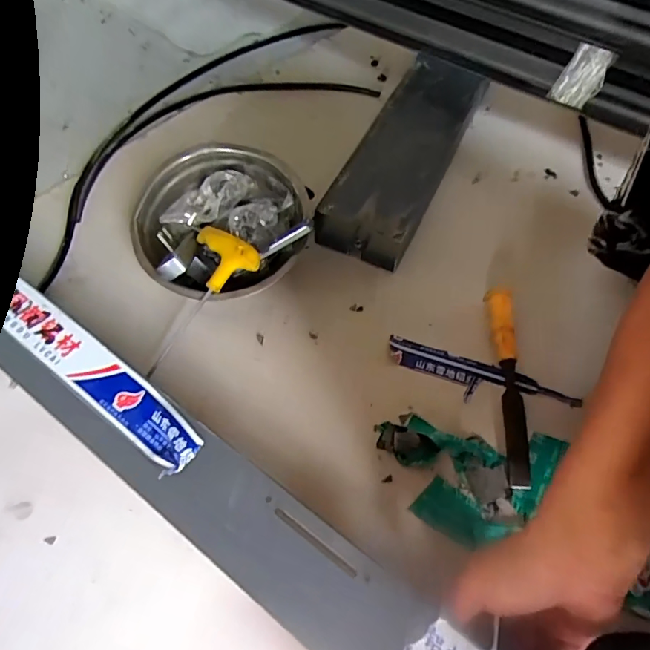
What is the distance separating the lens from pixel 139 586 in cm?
38.6

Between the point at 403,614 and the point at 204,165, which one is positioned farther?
the point at 204,165

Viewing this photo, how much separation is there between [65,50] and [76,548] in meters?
0.729

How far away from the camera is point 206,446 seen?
35.2cm

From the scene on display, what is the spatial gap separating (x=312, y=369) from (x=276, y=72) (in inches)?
19.61

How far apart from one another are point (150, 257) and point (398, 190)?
27.2 centimetres

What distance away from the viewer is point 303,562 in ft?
1.032

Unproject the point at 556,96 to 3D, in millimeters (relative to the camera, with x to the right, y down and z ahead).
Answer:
(299, -295, 621)

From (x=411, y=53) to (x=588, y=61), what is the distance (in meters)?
0.227

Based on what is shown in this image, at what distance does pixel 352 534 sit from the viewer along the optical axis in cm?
39.8

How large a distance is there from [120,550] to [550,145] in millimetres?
696

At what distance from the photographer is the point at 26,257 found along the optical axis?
1.756 feet

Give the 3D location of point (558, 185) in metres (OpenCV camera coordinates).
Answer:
(0.308, -0.184, 0.633)

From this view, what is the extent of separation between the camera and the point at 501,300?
0.506 m

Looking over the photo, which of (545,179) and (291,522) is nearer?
(291,522)

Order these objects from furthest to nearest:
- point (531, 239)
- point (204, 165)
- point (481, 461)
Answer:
point (531, 239), point (204, 165), point (481, 461)

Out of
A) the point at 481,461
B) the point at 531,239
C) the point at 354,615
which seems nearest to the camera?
the point at 354,615

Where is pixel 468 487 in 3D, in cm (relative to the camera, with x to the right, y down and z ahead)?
(12.8, 14.6, 42.9)

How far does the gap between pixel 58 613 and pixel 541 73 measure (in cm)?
77.1

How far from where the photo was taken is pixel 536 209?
619 millimetres

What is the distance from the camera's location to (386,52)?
70.5 centimetres

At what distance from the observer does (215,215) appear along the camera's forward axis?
505 millimetres

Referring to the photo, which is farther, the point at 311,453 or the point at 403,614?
the point at 311,453
